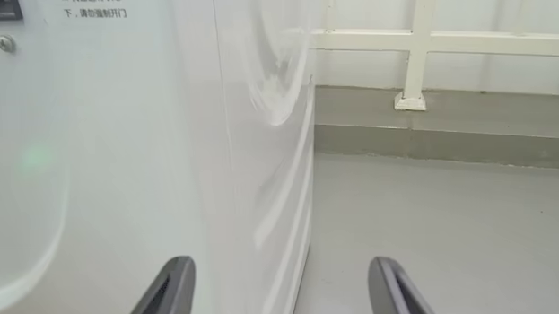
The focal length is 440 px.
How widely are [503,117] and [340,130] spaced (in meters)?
0.36

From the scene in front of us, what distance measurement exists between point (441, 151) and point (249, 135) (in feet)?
2.48

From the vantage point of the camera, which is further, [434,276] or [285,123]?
[434,276]

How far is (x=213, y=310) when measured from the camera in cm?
25.5

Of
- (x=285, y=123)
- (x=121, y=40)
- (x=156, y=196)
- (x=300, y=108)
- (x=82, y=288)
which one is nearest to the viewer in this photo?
(x=121, y=40)

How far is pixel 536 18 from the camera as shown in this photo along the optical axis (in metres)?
0.95

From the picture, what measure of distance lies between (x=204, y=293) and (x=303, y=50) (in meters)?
0.30

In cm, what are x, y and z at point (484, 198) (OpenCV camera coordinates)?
(38.5, 8.0, 83.4)

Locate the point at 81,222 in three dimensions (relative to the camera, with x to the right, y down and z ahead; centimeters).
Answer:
(-11.1, 3.6, 23.9)

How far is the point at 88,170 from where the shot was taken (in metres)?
0.22

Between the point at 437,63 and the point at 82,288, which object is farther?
the point at 437,63

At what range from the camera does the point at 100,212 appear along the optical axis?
0.23 metres

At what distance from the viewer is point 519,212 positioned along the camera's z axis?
2.596 feet

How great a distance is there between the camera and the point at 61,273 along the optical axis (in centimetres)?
26.5

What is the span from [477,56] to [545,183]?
0.34 meters

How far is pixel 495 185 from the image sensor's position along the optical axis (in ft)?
2.86

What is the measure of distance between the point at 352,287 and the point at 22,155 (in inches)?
19.90

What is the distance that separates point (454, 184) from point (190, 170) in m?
0.78

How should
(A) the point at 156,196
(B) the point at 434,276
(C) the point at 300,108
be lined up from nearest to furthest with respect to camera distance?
1. (A) the point at 156,196
2. (C) the point at 300,108
3. (B) the point at 434,276

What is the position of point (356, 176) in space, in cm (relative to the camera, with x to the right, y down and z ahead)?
(15.9, 4.2, 92.2)

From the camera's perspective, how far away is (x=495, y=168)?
923 mm

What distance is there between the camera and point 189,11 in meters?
0.19

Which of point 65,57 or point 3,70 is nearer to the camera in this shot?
point 65,57
